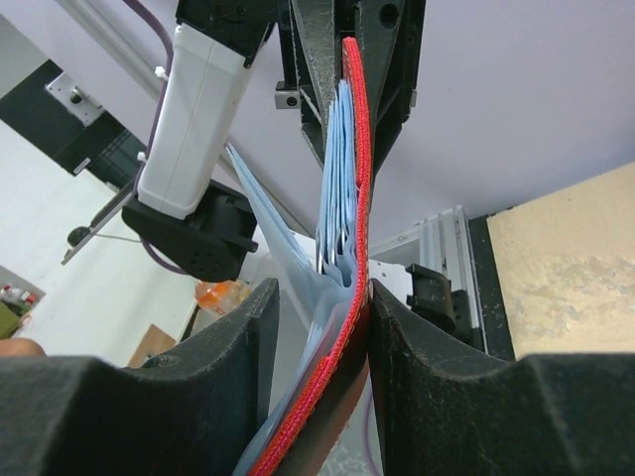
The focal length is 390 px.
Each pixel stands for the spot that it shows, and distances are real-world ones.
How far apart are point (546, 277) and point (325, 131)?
48.8 cm

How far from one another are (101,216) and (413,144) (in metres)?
0.891

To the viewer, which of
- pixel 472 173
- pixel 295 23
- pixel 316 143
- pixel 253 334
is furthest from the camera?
pixel 472 173

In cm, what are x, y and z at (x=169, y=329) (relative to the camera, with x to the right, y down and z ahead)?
(-113.8, 63.6, 284.8)

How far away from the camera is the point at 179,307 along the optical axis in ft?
9.760

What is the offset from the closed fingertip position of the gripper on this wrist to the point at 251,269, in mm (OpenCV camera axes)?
(-77, 12, 271)

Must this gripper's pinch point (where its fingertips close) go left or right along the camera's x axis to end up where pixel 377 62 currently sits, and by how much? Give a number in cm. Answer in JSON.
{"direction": "right", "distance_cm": 2.3}

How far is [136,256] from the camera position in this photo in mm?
2811

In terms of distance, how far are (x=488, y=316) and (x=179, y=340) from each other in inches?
108.27

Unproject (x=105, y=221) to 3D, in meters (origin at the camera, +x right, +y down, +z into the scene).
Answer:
(-0.609, -0.060, 1.077)

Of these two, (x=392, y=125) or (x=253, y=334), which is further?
(x=392, y=125)

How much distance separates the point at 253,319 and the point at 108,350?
281.1cm

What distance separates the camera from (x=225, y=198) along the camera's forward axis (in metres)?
0.420

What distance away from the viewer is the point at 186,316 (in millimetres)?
2997

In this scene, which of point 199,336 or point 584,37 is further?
point 584,37

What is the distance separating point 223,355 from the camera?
3.04 inches

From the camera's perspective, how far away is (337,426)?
112 millimetres

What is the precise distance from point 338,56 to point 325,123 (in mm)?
29

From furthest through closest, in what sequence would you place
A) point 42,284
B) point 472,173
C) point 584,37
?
point 42,284, point 472,173, point 584,37

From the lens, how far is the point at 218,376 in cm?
6.6

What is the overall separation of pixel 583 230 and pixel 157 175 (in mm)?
554

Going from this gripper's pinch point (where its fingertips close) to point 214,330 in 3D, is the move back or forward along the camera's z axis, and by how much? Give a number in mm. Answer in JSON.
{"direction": "back", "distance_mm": 55}

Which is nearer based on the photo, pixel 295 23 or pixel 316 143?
pixel 295 23

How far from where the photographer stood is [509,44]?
520mm

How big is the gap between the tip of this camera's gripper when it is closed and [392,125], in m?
0.104

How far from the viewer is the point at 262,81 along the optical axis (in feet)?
2.012

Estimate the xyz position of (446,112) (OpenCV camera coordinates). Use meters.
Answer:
(0.191, -0.203, 0.601)
